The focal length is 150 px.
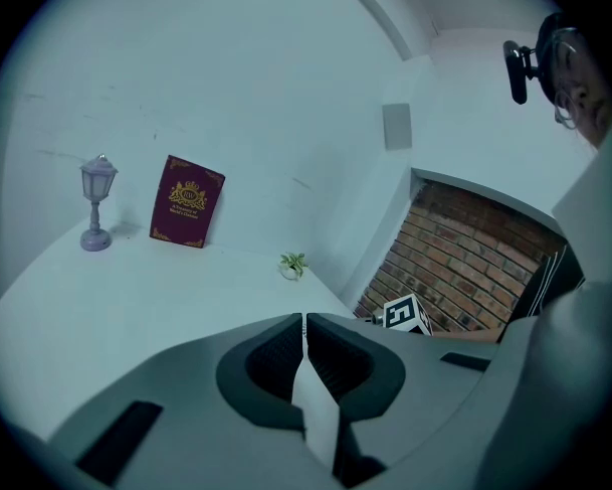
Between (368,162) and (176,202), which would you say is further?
(368,162)

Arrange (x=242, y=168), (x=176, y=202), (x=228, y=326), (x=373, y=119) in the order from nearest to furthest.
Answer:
(x=228, y=326), (x=176, y=202), (x=242, y=168), (x=373, y=119)

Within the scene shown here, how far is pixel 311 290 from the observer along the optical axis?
49.9 cm

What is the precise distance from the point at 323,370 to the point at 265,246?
515mm

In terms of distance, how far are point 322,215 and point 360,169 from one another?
11.59 inches

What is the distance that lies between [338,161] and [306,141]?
0.17 meters

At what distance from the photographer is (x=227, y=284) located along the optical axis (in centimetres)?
33.6

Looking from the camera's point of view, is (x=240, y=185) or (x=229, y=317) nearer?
(x=229, y=317)

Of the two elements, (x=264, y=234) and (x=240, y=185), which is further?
(x=264, y=234)

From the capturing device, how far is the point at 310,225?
0.63 meters

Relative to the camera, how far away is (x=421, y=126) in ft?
1.65

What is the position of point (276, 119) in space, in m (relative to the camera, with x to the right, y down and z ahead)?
(-0.088, -0.385, 0.377)

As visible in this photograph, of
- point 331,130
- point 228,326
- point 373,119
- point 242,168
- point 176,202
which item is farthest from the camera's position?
point 373,119

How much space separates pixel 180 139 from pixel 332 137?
0.51m

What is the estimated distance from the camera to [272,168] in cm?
44.9

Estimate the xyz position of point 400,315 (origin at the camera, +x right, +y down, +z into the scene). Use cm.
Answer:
(15.1, 11.4, 21.1)

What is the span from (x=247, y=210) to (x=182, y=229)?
0.675 feet

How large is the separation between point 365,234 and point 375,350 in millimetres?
702

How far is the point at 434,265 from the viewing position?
598 mm

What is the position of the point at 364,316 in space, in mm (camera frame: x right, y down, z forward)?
(335, 411, 802)

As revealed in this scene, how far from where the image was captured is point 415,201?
712 mm

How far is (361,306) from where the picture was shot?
2.719 ft

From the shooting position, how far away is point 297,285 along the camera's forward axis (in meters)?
0.49
